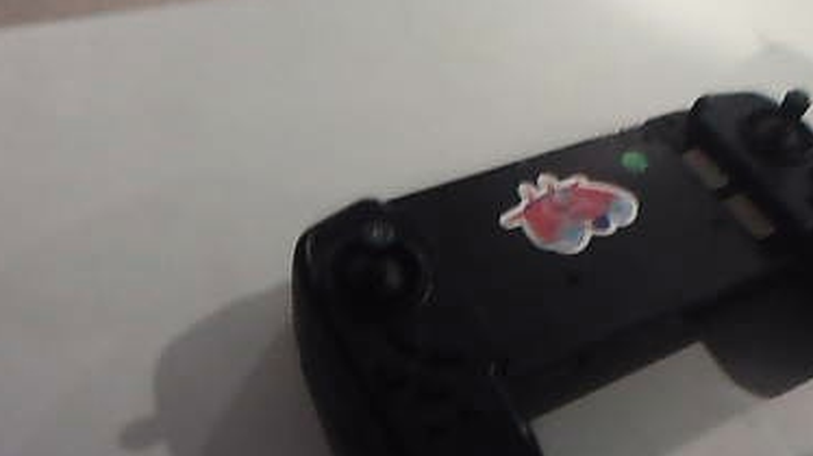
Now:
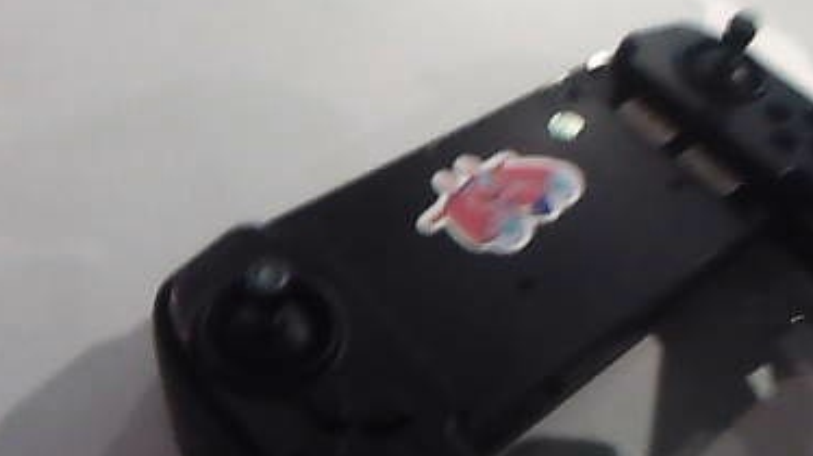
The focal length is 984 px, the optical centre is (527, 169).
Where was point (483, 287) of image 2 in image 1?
[544, 267]
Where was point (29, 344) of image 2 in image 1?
[194, 298]
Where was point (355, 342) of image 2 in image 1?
[439, 294]
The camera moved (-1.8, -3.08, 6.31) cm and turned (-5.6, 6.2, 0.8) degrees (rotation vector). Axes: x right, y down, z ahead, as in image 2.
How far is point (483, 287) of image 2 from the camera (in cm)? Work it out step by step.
In image 1: (544, 267)
Lens distortion: small
Without the rotation = (544, 267) rotated by (5.6, -6.2, -0.8) degrees = (438, 171)
Parallax in y = 171 − 287 = -116 px
Pixels from centre = 171 − 169 = 2 px
Depth = (focal length × move down − pixels from centre × move ahead) / parallax = (984 × (-3.08) − 2 × 6.31) / (-116) = (-3030.72 − 12.62) / (-116) = -3043.34 / (-116) = 26.2 cm
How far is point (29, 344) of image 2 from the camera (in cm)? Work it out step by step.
In image 1: (194, 298)
Lens distortion: small
Without the rotation = (194, 298) rotated by (5.6, -6.2, -0.8) degrees = (75, 210)
Parallax in y = 210 − 344 = -134 px
Pixels from centre = 210 − 169 = 41 px
Depth = (focal length × move down − pixels from centre × move ahead) / parallax = (984 × (-3.08) − 41 × 6.31) / (-134) = (-3030.72 − 258.71) / (-134) = -3289.43 / (-134) = 24.5 cm
